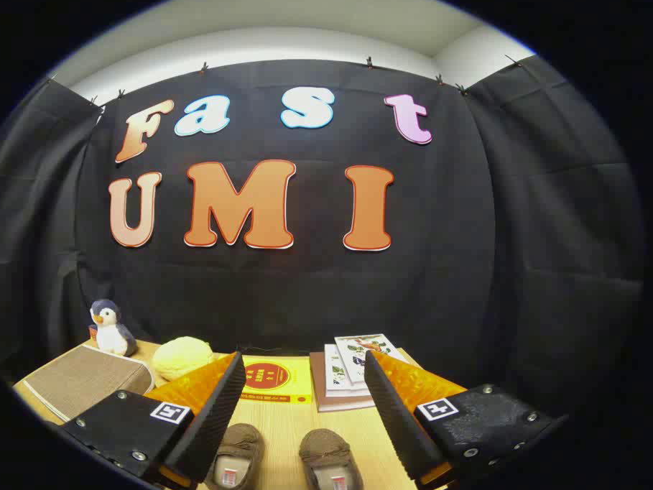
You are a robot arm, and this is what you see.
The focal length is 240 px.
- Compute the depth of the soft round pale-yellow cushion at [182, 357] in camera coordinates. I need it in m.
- 0.414 meters
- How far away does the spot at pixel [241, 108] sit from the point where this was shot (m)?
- 0.684 meters
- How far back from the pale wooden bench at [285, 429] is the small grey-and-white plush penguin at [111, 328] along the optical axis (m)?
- 0.108 meters
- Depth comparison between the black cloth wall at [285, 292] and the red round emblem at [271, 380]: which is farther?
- the black cloth wall
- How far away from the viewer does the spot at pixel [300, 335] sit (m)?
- 0.722 meters
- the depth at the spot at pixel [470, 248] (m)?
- 0.788 meters
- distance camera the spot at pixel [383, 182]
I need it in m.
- 0.755 meters
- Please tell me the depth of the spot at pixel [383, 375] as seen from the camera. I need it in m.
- 0.103 meters
